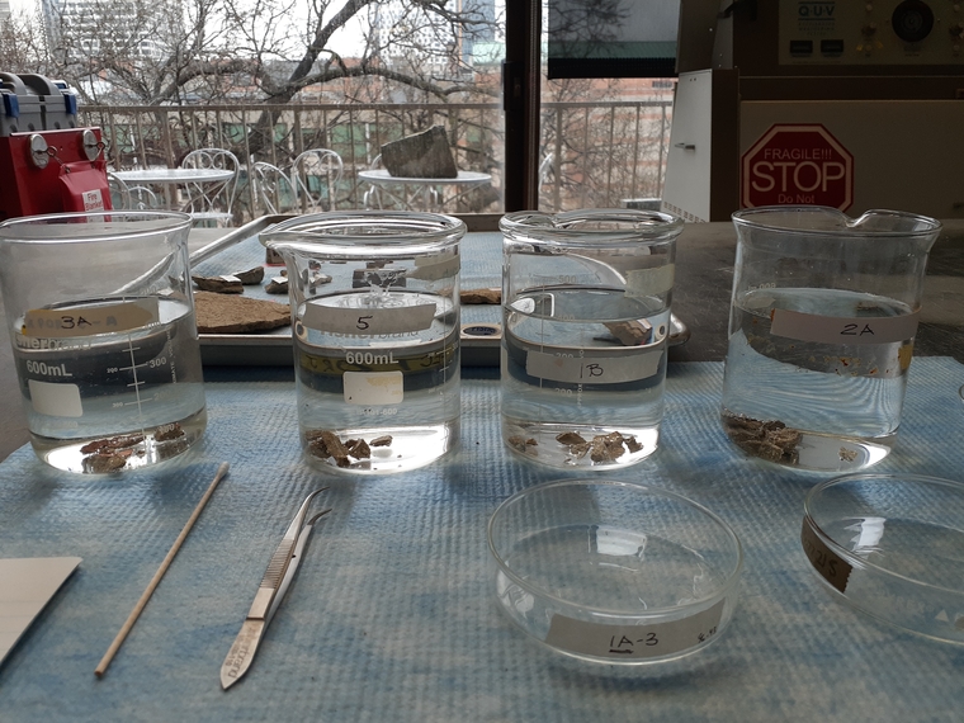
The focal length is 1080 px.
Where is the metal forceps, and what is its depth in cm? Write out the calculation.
Pixel: (269, 594)
Endpoints: (223, 688), (322, 487)
Apparent size = sqrt((322 - 223)^2 + (688 - 487)^2) = 224 px
True size: about 8.5 cm
Depth = focal length * true size / apparent size = 1080 * 8.5 / 224 = 41.0 cm
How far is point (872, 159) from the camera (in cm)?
98.7
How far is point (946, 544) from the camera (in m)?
0.441
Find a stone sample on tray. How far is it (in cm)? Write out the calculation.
Pixel: (237, 313)
Endpoints: (194, 310), (291, 317)
Apparent size = sqrt((291 - 194)^2 + (317 - 310)^2) = 97 px
True size: about 6.1 cm
Depth = focal length * true size / apparent size = 1080 * 6.1 / 97 = 67.9 cm
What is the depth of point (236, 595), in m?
0.416
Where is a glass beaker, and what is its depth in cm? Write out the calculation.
Pixel: (822, 332)
Endpoints: (797, 467), (842, 213)
Apparent size = sqrt((842 - 797)^2 + (467 - 213)^2) = 258 px
True size: about 12.3 cm
Depth = focal length * true size / apparent size = 1080 * 12.3 / 258 = 51.5 cm
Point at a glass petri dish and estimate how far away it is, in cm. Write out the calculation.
Pixel: (613, 571)
Endpoints: (488, 546), (737, 594)
Apparent size = sqrt((737 - 488)^2 + (594 - 546)^2) = 254 px
True size: about 10.0 cm
Depth = focal length * true size / apparent size = 1080 * 10.0 / 254 = 42.5 cm
